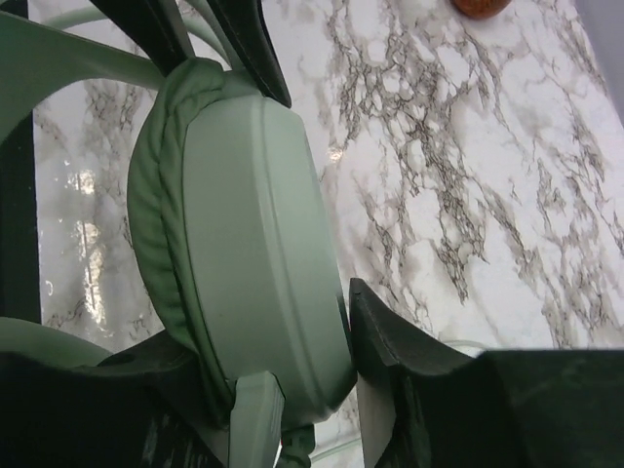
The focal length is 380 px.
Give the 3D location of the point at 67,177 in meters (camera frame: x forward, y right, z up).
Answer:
(0.327, -0.213, 0.050)

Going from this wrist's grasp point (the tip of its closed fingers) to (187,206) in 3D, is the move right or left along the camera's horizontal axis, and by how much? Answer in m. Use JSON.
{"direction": "left", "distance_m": 0.021}

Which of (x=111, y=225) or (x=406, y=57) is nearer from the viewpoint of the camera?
(x=111, y=225)

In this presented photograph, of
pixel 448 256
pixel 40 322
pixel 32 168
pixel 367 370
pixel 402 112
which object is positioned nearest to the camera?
pixel 367 370

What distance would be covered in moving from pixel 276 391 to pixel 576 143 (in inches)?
22.18

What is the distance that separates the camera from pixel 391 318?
0.099 metres

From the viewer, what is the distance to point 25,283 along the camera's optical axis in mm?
300

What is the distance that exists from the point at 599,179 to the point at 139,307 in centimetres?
55.7

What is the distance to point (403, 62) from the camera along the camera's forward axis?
45.2cm

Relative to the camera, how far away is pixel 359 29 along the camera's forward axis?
448 millimetres

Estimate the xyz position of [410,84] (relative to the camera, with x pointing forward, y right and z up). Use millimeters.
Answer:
(447, 113, 178)

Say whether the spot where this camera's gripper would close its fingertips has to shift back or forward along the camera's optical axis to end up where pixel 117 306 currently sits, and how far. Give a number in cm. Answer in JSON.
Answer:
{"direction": "forward", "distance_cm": 16.4}

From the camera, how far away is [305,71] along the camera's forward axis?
415 millimetres

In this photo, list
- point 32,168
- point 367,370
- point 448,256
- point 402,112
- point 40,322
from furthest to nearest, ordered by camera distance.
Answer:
point 402,112 > point 448,256 > point 32,168 > point 40,322 > point 367,370

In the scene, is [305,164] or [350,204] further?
[350,204]

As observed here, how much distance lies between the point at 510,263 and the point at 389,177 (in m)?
0.166

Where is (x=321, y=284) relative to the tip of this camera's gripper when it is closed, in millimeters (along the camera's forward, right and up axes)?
(-66, 7, 9)

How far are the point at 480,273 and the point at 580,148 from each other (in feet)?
0.803

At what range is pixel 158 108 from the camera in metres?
0.089

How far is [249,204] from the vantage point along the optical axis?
0.080 metres

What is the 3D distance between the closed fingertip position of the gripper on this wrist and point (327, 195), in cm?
24.4

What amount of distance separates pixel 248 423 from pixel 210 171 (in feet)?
0.176

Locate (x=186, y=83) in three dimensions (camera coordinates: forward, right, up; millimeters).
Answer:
(94, -32, 38)

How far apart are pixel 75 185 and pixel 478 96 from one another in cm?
45.2

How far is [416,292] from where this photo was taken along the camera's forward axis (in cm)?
38.3

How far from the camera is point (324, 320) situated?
0.272 ft

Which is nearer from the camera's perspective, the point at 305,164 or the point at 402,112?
the point at 305,164
